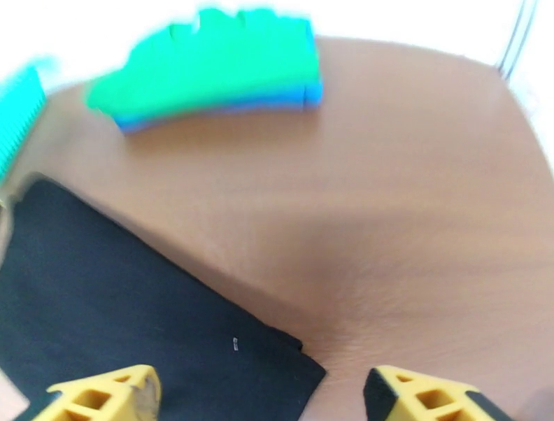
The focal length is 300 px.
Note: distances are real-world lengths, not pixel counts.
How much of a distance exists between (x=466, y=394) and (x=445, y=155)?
9.99 inches

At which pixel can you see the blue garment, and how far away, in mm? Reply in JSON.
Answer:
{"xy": [278, 102], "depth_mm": 285}

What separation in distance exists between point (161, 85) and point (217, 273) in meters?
0.19

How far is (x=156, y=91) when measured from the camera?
254 millimetres

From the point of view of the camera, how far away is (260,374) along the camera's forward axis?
0.18 m

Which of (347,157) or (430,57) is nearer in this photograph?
(347,157)

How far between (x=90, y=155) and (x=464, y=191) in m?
0.41

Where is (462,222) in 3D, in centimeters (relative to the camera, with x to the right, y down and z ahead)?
(16.7, 0.7, 22.3)

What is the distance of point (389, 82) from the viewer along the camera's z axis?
30.7 cm

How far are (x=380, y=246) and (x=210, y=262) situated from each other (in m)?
0.13

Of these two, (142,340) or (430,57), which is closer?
(142,340)

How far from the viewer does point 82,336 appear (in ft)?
0.65

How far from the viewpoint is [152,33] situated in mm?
292

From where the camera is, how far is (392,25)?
367mm

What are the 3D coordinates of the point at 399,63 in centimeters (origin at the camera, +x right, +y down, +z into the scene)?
(16.2, -19.7, 32.7)

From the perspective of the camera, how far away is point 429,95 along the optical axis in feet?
0.97

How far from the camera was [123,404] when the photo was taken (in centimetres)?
5.6

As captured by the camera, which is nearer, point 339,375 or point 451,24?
point 339,375
